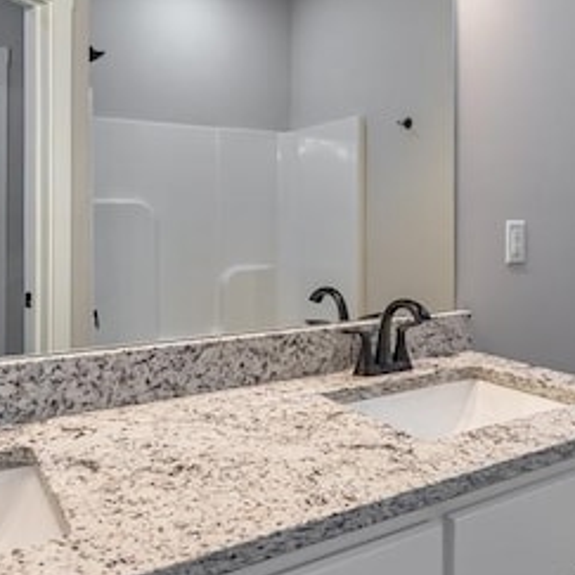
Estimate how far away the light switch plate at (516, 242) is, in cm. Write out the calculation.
Edge pixels: (515, 219), (514, 265)
Real span ≈ 12.7 cm
Span in pixels = √((515 − 514)² + (265 − 219)²) = 46 px
Focal length ≈ 620 px
Depth = focal length × real span ÷ span in pixels = 620 × 12.7 ÷ 46 = 171.2 cm
